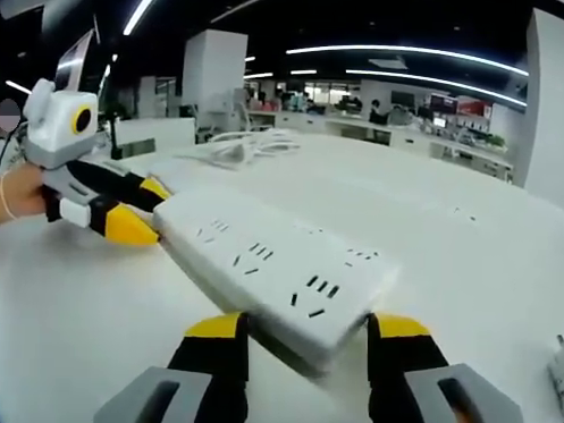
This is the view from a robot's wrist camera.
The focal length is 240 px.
Query: the depth at the surface at [402, 48]? Answer in centimetres. Reply in plain English.
Result: Looks like 340.6 cm.
Query: Estimate the true distance between the surface at [275, 141] and the surface at [402, 48]. Answer in centimetres. Reply in plain English.
Result: It comes to 472.0 cm.
Query: Please report the distance between the lens and the surface at [212, 113]. Answer in centimetres. Reply in plain English.
Result: Its depth is about 425.6 cm.
Query: Is the distance from the camera to the surface at [275, 141] smaller than the distance from the camera to the surface at [310, 280]?
Result: No
Query: Report the depth value at the surface at [442, 202]. Answer in centimetres. Reply in plain English.
Result: Approximately 34.2 cm.
Query: When you look at this picture and think about how far things are from the camera, which would you say is nearer, the surface at [185, 159] or the surface at [439, 331]? Reply in plain English.
Result: That would be the surface at [439, 331].
Query: Not the pixel distance, the real one: how far is the surface at [185, 159] from the surface at [439, 331]? Answer in centimetres. Reply in plain English.
Result: Straight line: 58.5 cm.
